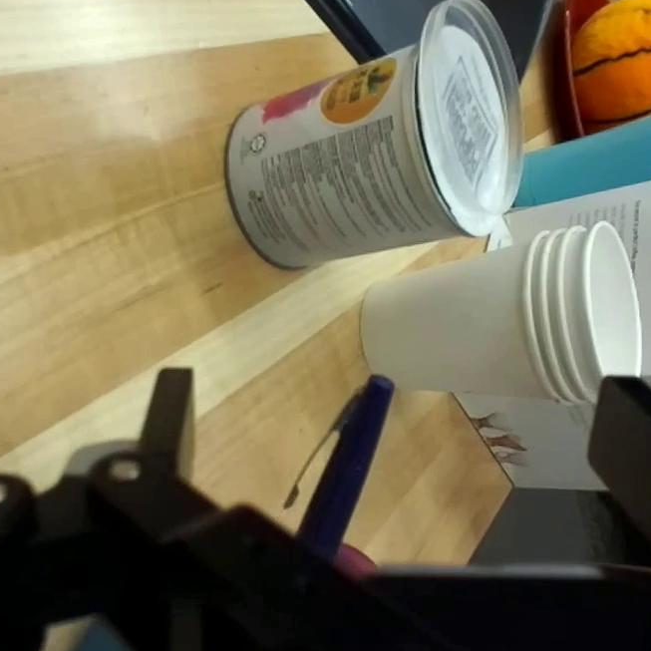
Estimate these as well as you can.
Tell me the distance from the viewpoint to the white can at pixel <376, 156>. about 9.9 in
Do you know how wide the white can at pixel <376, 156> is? about 2.7 in
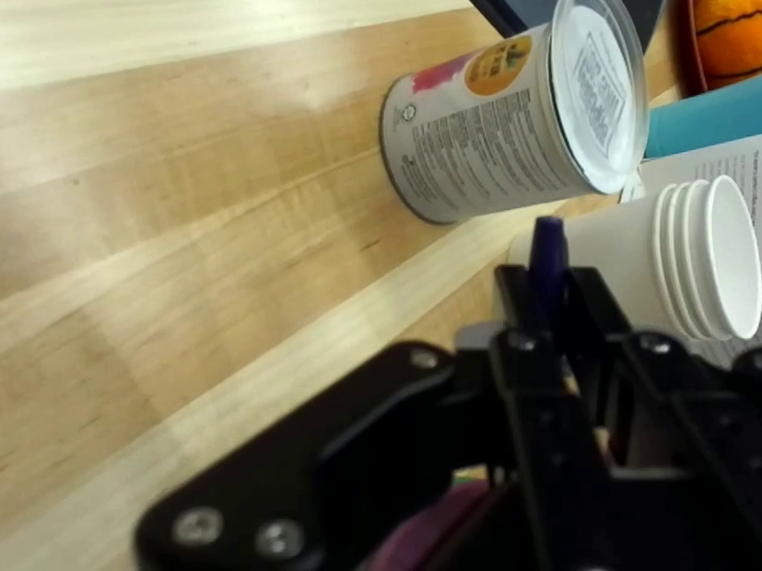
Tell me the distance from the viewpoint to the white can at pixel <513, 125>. about 10.2 in
